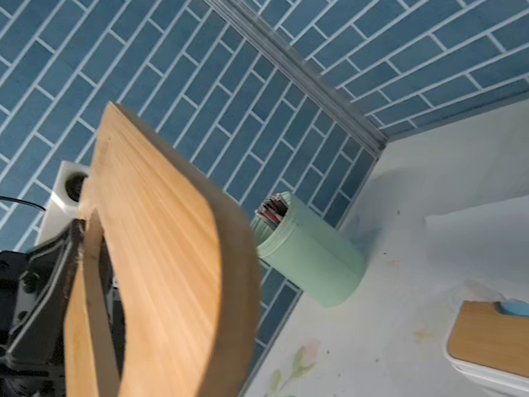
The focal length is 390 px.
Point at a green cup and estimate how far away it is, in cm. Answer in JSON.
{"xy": [304, 248], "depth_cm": 57.1}
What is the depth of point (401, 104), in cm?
72.5
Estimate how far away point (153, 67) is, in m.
0.720
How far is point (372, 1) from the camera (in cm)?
58.1
